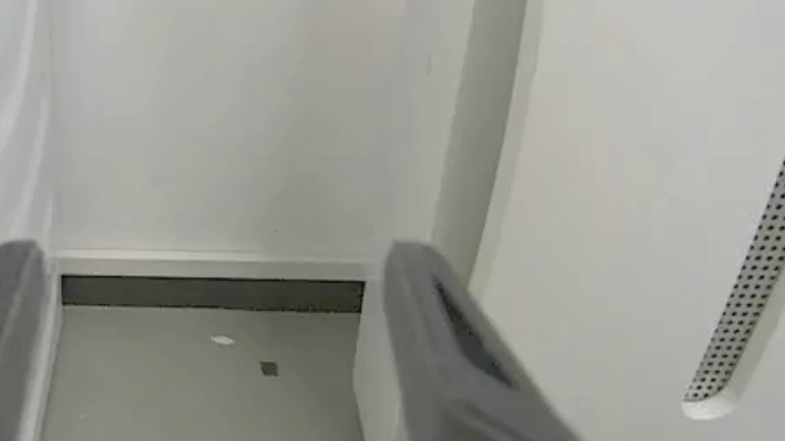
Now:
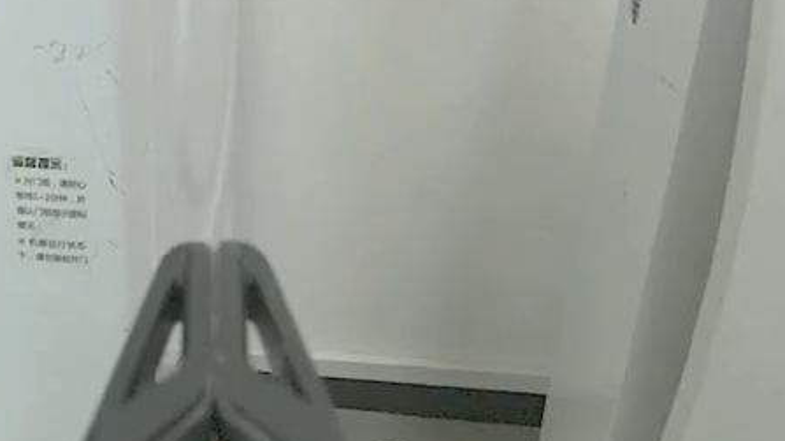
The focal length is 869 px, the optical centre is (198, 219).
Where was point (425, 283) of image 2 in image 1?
[252, 177]
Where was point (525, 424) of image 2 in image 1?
[349, 311]
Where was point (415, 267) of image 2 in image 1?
[241, 161]
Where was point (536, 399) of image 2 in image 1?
[357, 286]
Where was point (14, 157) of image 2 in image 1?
out of view
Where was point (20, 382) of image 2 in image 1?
out of view
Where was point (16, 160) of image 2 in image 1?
out of view
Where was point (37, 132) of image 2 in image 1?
out of view
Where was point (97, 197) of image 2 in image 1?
out of view
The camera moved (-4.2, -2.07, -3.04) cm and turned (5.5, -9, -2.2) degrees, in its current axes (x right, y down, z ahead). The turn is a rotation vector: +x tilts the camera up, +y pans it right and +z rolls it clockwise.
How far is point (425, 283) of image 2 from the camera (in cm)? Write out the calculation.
Match in image 1: (252, 177)
Lens distortion: small
Corrected for the turn = (252, 177) rotated by (-5.5, 9, 2.2) degrees = (392, 265)
Disparity in x = 392 - 425 = -33 px
Pixels from centre = 392 - 198 = 194 px
Depth = (focal length × move right - pixels from centre × move ahead) / disparity = (869 × (-4.2) - 194 × (-3.04)) / (-33) = (-3649.8 - (-589.76)) / (-33) = -3060.04 / (-33) = 92.7 cm
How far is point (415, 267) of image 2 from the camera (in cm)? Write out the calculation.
Match in image 1: (241, 161)
Lens distortion: small
Corrected for the turn = (241, 161) rotated by (-5.5, 9, 2.2) degrees = (381, 249)
Disparity in x = 381 - 415 = -34 px
Pixels from centre = 381 - 198 = 183 px
Depth = (focal length × move right - pixels from centre × move ahead) / disparity = (869 × (-4.2) - 183 × (-3.04)) / (-34) = (-3649.8 - (-556.32)) / (-34) = -3093.48 / (-34) = 91.0 cm
